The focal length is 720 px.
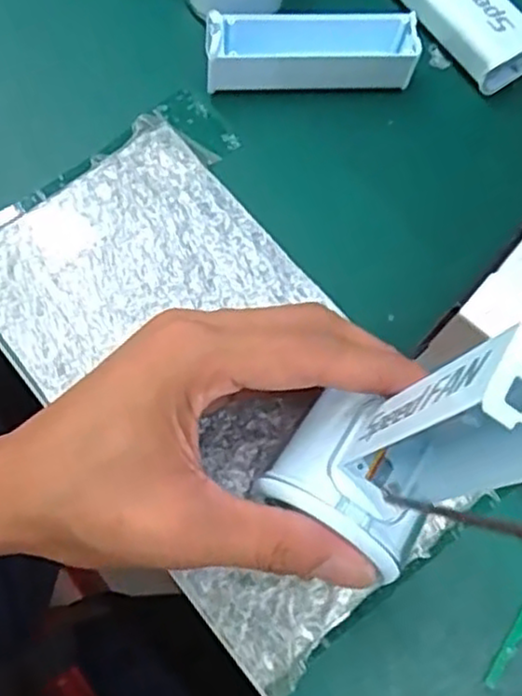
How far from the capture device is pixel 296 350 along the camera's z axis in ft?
0.77

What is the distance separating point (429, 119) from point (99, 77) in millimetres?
381

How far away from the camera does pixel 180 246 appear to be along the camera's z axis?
325mm

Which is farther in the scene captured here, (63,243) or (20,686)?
(20,686)

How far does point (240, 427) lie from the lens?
0.30 m

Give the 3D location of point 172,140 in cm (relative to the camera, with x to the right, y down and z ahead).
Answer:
(-4.3, -10.2, 34.4)

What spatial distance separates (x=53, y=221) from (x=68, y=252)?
0.02 metres

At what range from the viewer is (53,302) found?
313mm

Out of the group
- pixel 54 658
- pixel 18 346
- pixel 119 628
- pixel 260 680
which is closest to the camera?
pixel 260 680

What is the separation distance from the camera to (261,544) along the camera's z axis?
236mm

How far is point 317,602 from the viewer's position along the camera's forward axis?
0.28 metres

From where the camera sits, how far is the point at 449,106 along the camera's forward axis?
0.36 meters

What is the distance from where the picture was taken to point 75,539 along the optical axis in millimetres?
234

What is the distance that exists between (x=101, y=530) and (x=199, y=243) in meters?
0.14

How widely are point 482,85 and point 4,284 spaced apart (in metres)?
0.25

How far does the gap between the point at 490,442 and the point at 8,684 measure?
0.39 meters

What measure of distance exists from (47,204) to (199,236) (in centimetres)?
7.4

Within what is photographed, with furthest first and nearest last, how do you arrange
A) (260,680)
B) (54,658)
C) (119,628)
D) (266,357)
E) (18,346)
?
(119,628)
(54,658)
(18,346)
(260,680)
(266,357)

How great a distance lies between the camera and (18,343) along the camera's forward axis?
1.004ft

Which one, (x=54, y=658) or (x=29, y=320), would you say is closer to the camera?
(x=29, y=320)

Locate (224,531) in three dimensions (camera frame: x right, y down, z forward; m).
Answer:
(-0.012, 0.058, 0.234)

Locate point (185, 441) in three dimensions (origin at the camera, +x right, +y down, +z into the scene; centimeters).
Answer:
(-2.5, 3.0, 23.7)

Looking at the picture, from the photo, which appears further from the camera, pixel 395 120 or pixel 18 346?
pixel 395 120
